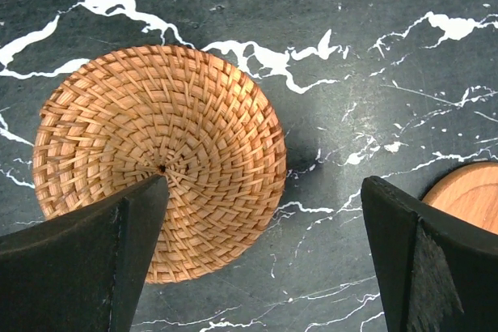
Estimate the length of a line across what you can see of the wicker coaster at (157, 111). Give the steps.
Real span: about 10.5 cm
Edge pixels: (57, 89), (267, 223)
Span in pixels = sqrt((267 - 57)^2 + (223 - 89)^2) = 249 px
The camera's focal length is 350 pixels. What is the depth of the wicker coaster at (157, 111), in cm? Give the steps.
Distance = focal length * real span / span in pixels = 350 * 10.5 / 249 = 14.8 cm
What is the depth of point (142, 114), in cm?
14.5
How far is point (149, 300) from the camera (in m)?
0.17
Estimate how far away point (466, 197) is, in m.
0.19
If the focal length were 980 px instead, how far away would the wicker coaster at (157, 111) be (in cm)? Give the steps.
Distance = focal length * real span / span in pixels = 980 * 10.5 / 249 = 41.3 cm
